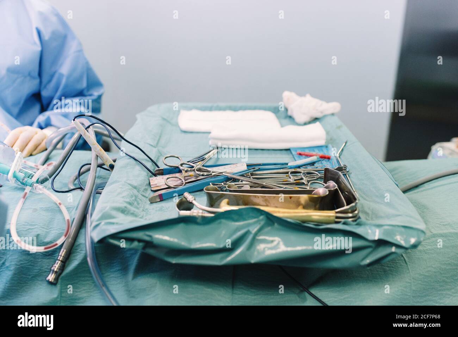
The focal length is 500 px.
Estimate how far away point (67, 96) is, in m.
1.265
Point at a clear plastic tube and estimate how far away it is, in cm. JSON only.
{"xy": [18, 208], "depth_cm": 76.4}
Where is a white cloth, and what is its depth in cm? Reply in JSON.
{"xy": [268, 137], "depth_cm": 99.6}
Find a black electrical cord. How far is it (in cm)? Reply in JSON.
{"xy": [82, 166], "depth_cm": 87.5}
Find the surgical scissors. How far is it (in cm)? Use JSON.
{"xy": [190, 169], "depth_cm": 85.1}
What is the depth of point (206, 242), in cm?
66.8
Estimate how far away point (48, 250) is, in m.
0.731
